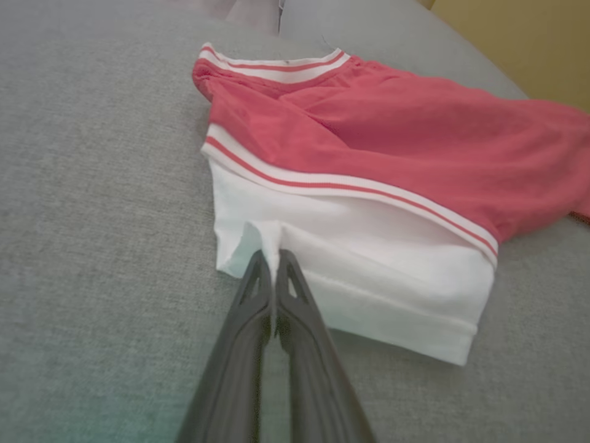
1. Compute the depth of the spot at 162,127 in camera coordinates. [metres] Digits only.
0.158
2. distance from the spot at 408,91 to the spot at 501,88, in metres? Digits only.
0.579
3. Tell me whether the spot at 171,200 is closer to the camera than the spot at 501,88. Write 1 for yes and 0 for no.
1
